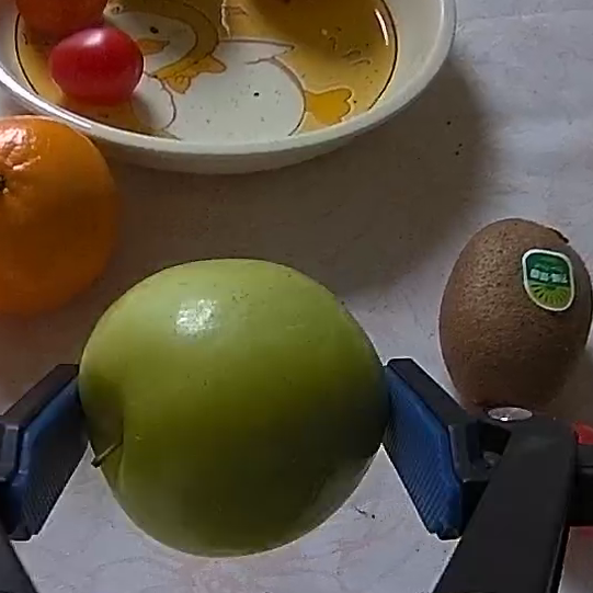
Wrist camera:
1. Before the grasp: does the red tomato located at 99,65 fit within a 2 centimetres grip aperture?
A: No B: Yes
A
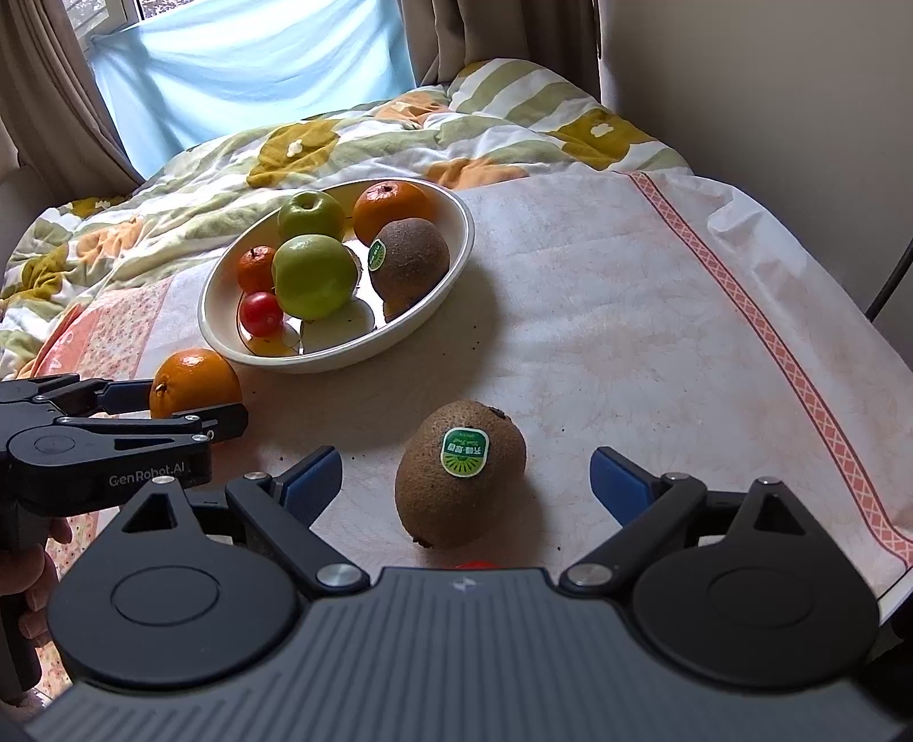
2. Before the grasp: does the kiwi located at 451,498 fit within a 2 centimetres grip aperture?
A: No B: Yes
A
